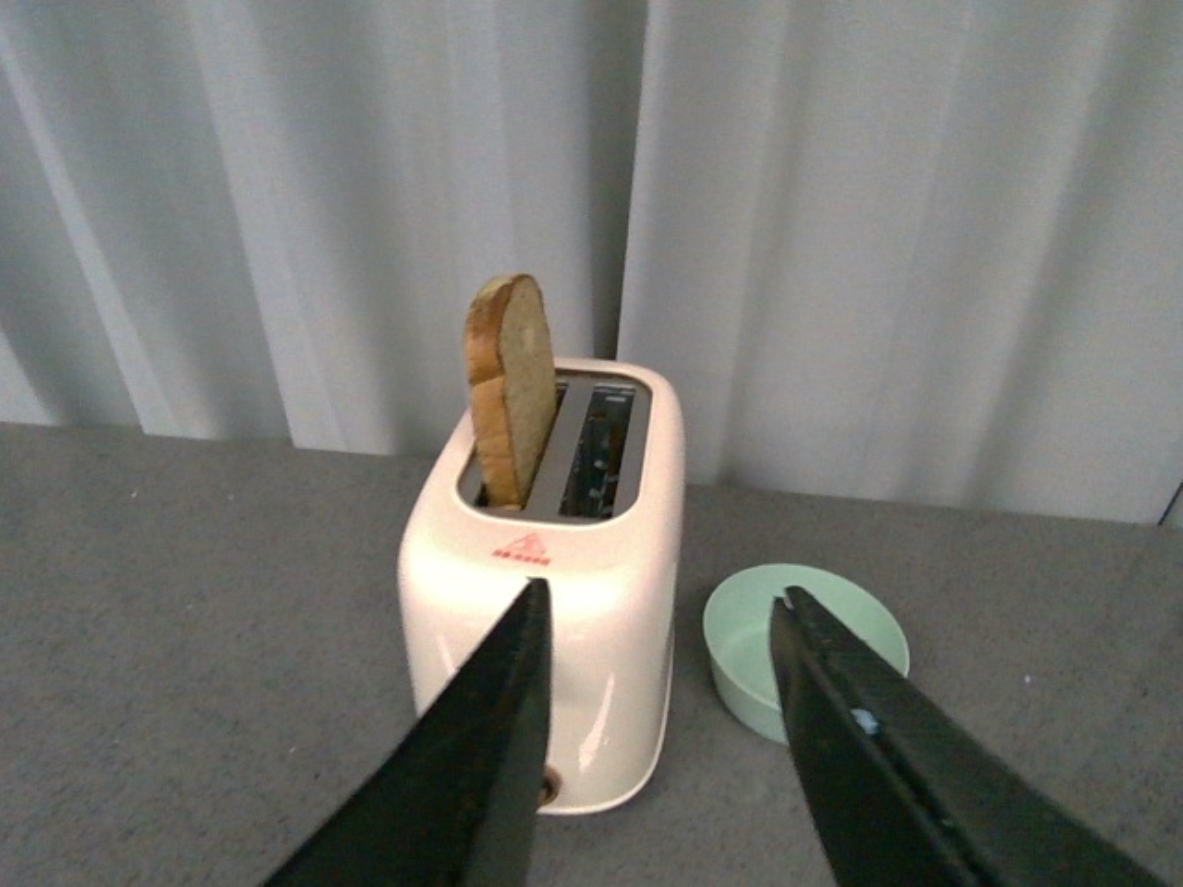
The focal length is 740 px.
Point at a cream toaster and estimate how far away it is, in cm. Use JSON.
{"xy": [597, 531], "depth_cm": 32.6}
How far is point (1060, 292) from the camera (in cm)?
52.1
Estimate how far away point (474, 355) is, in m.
0.34
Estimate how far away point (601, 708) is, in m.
0.33
